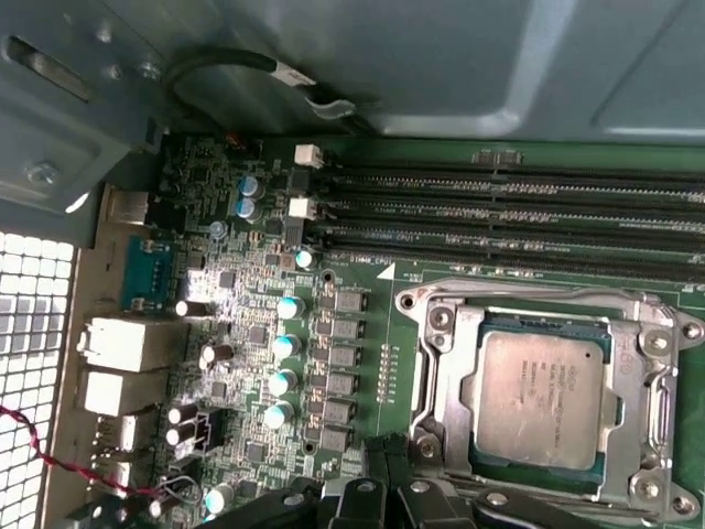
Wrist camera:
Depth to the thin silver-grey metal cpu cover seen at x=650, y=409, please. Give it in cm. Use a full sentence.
From the lens, the thin silver-grey metal cpu cover seen at x=650, y=409 is about 13.9 cm away.
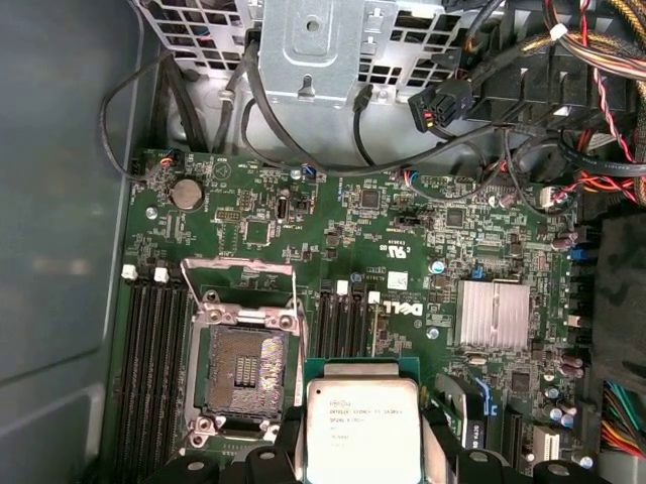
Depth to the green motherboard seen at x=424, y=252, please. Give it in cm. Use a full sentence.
From the lens, the green motherboard seen at x=424, y=252 is about 26.9 cm away.
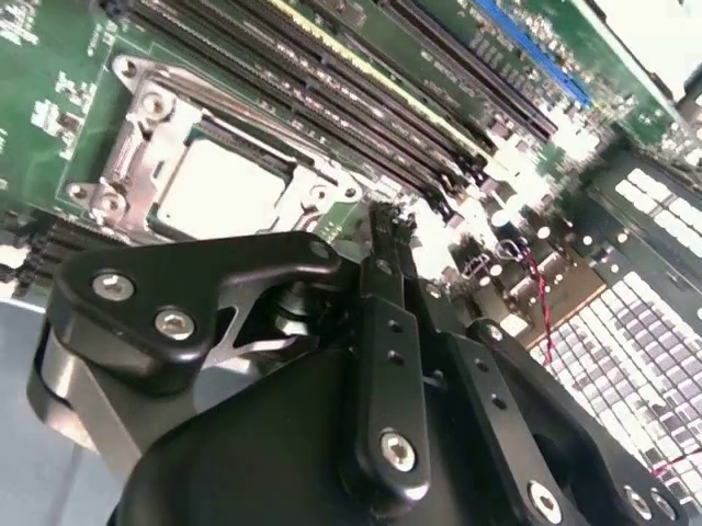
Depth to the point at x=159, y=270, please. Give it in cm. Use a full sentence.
From the lens, the point at x=159, y=270 is about 8.2 cm away.
